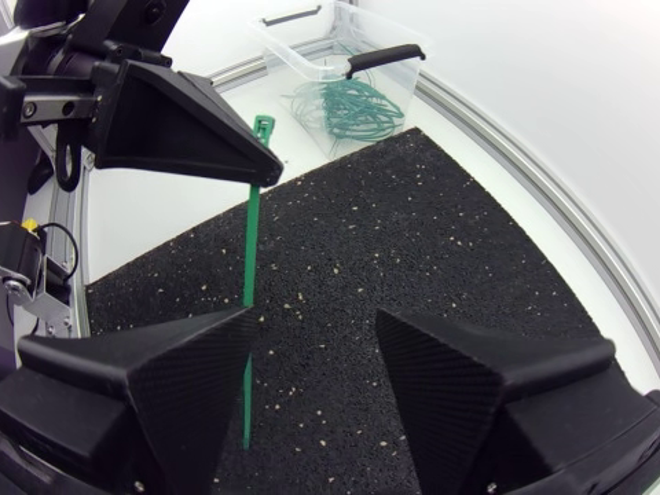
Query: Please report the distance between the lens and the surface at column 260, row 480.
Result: That's 24.5 centimeters.
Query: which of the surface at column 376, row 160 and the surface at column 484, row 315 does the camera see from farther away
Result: The surface at column 376, row 160 is further.
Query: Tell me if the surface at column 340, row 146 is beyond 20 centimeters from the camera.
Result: yes
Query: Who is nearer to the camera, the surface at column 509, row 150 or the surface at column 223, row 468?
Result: The surface at column 223, row 468 is in front.
